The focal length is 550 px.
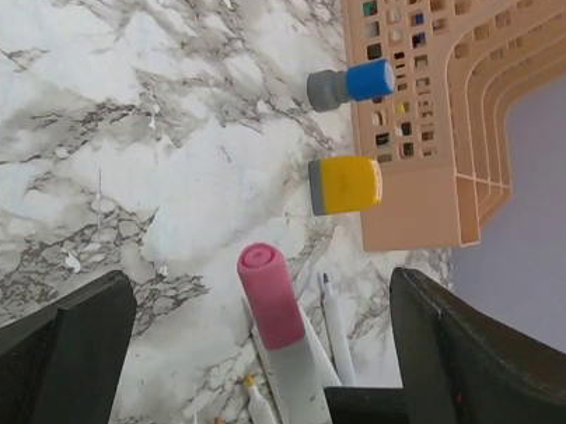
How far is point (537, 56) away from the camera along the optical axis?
63.0cm

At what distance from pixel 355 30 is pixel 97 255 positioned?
0.36 meters

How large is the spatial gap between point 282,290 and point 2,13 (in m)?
0.17

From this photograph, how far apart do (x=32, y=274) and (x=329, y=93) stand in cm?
28.0

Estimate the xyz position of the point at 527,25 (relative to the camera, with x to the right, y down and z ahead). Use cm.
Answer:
(23.1, -17.6, 51.3)

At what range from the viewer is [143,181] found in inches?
10.76

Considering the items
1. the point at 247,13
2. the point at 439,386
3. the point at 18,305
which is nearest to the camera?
the point at 439,386

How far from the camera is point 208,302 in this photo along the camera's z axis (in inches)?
12.08

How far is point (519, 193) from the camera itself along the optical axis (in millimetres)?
760

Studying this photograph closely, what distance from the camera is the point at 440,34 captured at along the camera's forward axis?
47.3cm

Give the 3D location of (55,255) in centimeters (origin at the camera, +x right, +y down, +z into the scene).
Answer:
(-9.4, 1.8, 22.6)

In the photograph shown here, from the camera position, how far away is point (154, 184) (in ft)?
0.92

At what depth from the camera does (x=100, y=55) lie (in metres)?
0.26

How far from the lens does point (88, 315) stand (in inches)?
4.55

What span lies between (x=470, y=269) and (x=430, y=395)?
2.375ft

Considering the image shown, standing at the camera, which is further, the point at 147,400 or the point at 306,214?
the point at 306,214

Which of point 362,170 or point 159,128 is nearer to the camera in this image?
point 159,128

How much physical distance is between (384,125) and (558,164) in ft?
1.20

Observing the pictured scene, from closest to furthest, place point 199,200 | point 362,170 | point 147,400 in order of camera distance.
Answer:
point 147,400, point 199,200, point 362,170

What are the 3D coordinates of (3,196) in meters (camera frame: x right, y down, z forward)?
(-0.106, -0.006, 0.208)

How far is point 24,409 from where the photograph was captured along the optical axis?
8.7cm

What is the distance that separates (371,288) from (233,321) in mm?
219

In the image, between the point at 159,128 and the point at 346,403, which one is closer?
the point at 346,403
